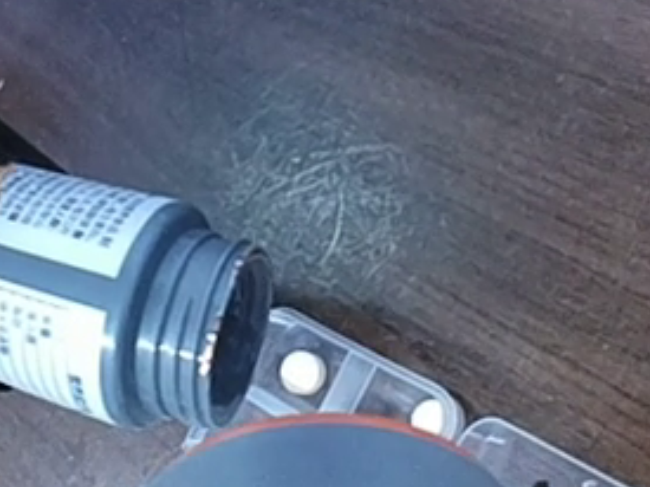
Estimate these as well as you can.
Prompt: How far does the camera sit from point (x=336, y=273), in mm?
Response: 235 mm

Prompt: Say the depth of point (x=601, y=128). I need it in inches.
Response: 8.3 in

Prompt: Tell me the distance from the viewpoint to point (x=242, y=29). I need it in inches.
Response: 10.9 in

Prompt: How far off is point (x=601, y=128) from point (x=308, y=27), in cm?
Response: 10.6 cm

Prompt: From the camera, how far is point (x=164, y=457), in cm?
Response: 24.4 cm

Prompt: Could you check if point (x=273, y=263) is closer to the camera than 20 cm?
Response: No

